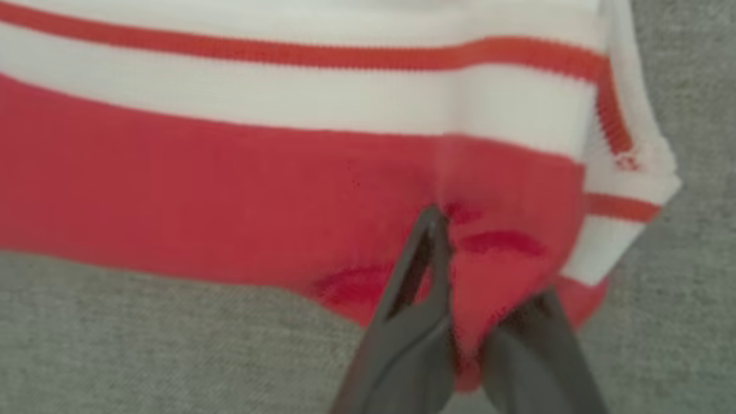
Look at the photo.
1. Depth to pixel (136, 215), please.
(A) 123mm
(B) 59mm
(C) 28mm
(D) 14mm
A
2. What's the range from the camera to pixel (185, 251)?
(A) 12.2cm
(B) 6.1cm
A
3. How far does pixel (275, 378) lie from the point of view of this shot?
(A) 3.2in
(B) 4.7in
B
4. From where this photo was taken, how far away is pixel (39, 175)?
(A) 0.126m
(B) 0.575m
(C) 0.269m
A
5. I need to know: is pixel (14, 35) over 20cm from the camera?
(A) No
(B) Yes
A
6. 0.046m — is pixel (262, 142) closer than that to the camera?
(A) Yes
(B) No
B
